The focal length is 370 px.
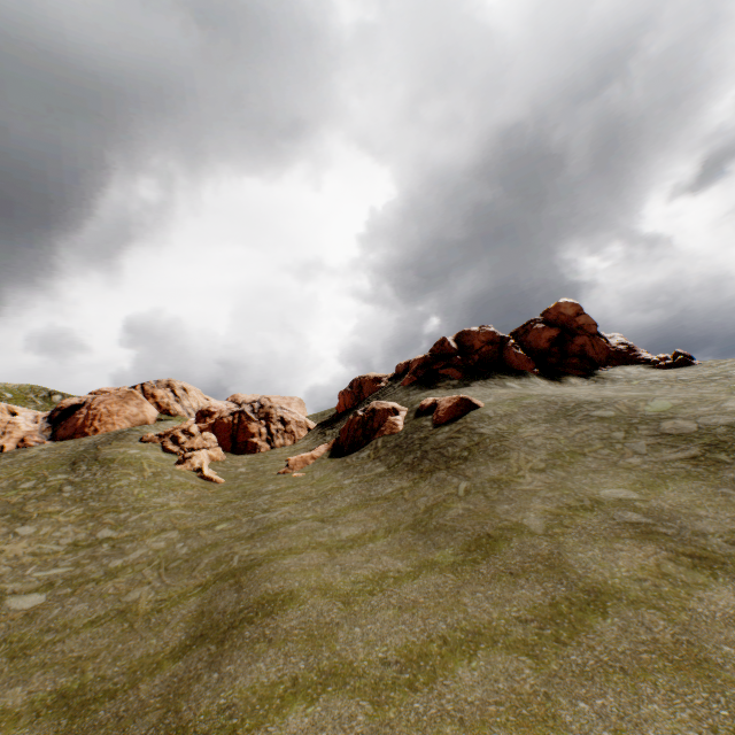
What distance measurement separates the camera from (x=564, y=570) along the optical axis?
914 centimetres

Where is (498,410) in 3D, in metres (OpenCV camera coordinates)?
(7.57, 2.48, 21.16)

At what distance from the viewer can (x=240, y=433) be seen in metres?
36.8

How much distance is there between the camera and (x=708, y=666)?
20.2 feet

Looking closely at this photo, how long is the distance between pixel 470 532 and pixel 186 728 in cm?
838

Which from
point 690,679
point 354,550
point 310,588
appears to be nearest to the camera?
point 690,679

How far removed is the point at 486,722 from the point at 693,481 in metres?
11.1

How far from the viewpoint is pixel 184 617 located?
34.4 ft

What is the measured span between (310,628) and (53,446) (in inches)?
1449

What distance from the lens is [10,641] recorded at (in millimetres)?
10859

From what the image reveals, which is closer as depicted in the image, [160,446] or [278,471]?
[278,471]

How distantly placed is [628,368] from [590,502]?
27.2 metres

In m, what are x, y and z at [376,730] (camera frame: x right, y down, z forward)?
(0.13, 5.60, 5.66)

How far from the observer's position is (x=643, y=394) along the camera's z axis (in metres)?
20.5

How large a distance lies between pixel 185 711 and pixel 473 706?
208 inches

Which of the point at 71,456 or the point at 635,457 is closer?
the point at 635,457

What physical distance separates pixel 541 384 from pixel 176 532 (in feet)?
86.6

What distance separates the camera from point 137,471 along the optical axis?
81.0 ft

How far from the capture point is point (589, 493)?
12516 millimetres

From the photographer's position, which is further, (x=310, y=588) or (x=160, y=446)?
(x=160, y=446)

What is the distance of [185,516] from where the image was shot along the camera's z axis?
62.9ft

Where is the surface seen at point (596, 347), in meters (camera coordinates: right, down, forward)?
(21.96, -1.93, 35.22)

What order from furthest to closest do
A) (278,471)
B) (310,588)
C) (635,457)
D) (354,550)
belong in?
(278,471)
(635,457)
(354,550)
(310,588)
